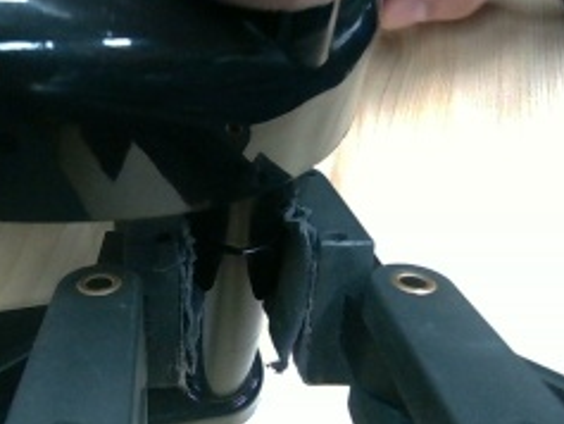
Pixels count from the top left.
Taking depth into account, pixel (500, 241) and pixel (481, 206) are 16 millimeters apart.
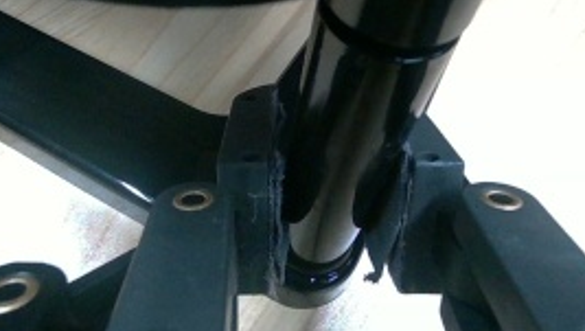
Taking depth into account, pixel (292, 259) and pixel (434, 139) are 36 millimeters apart.
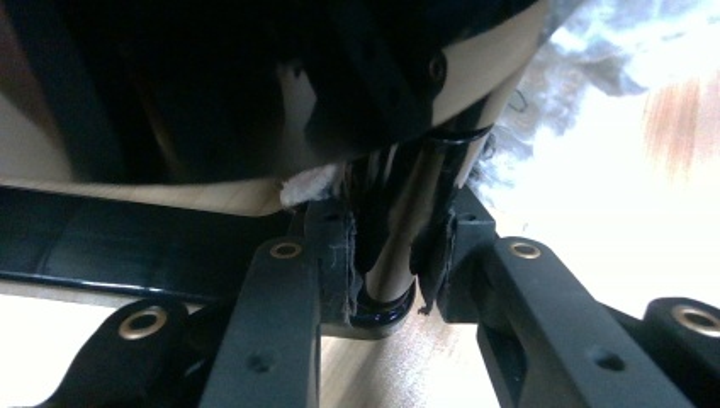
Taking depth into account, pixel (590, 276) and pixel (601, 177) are 50 millimeters apart.
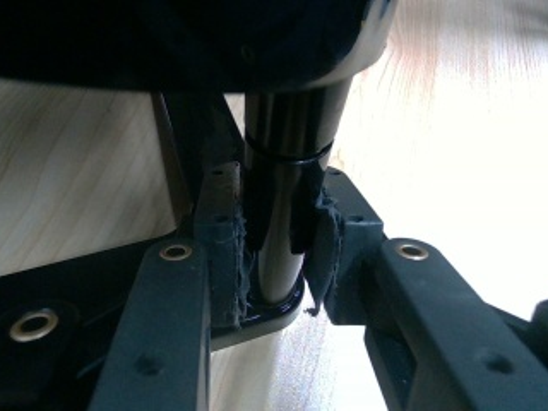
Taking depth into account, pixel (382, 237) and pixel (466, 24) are 228 millimeters apart.
